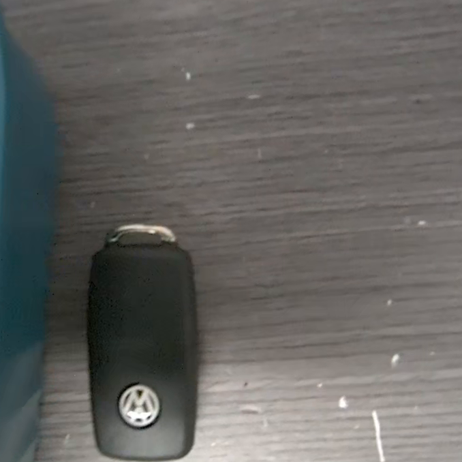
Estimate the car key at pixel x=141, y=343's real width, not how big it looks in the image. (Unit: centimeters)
3.4 cm
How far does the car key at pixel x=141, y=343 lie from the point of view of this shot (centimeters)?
13.9 cm
